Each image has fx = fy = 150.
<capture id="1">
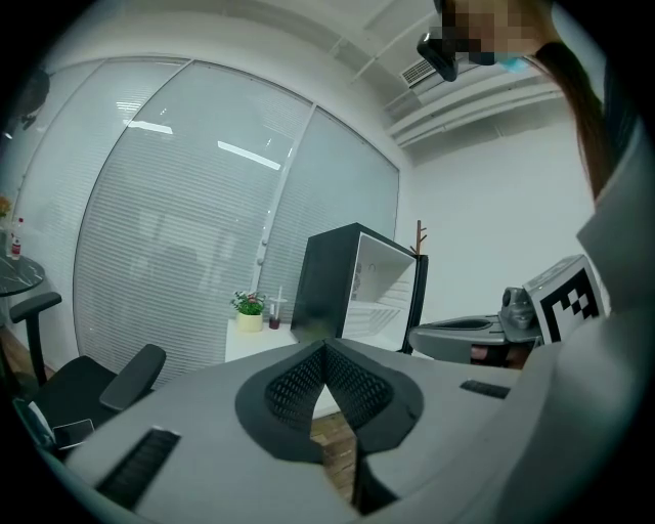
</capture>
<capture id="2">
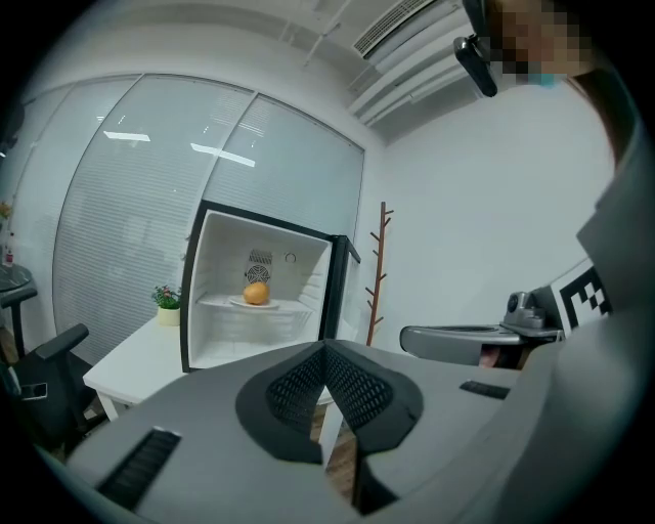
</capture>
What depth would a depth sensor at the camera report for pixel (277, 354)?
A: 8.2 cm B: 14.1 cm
A
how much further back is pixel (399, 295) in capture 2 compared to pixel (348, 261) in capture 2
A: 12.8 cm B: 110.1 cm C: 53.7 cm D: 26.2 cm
C
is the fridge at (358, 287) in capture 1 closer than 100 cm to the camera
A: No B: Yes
B
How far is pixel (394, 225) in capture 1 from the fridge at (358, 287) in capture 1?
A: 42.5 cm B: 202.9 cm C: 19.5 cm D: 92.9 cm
D
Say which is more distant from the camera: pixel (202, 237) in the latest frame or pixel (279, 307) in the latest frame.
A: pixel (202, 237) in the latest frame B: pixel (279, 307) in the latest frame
B
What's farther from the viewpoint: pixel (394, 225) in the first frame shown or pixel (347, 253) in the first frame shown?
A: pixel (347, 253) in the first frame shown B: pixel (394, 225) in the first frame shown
B
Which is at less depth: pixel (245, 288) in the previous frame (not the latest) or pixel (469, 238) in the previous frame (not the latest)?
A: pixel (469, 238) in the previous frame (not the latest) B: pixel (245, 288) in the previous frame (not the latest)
B
